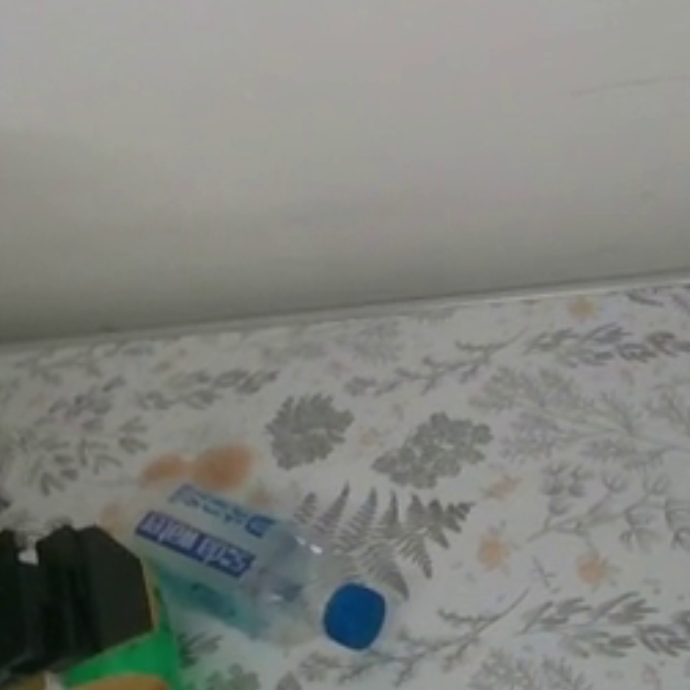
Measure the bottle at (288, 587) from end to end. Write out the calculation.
Real size ≈ 15.1 cm
Endpoints: (133, 525), (383, 625)
Size in pixels = sqrt((383 - 133)^2 + (625 - 525)^2) = 269 px
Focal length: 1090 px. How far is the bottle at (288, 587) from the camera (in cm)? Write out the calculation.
Distance = focal length * real size / size in pixels = 1090 * 15.1 / 269 = 61.2 cm
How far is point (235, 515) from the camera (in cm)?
59.2
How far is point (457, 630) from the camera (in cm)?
57.8
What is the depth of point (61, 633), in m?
0.470
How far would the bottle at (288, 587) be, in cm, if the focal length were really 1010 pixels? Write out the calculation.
Distance = focal length * real size / size in pixels = 1010 * 15.1 / 269 = 56.7 cm
